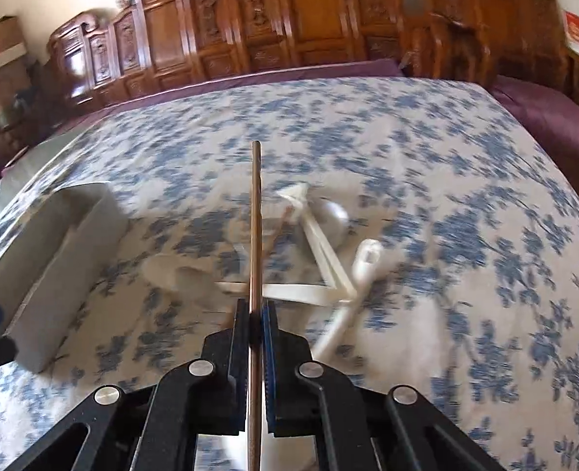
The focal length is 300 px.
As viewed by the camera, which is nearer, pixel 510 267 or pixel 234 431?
pixel 234 431

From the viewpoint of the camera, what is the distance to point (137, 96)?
1313 mm

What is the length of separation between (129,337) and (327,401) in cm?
19.3

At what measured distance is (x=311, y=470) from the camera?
12.7cm

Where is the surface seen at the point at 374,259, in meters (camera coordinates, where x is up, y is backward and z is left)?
(-0.018, -0.216, -0.063)

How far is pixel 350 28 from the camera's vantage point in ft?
3.204

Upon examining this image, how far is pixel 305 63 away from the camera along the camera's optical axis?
1.097 meters

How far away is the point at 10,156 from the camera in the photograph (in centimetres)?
117.6

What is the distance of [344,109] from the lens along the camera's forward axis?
0.436m

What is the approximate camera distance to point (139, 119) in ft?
1.932

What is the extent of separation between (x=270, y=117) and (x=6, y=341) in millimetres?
449

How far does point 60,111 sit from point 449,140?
7.109ft

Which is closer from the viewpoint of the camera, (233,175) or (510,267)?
(510,267)

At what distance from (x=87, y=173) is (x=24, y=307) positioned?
35.9cm

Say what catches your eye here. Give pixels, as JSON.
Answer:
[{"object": "brown chopstick", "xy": [255, 219]}]

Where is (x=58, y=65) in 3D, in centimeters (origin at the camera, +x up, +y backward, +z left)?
(110.7, -126.1, 143.5)

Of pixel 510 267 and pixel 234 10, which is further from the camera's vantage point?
pixel 234 10

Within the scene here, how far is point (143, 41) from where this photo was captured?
1144mm
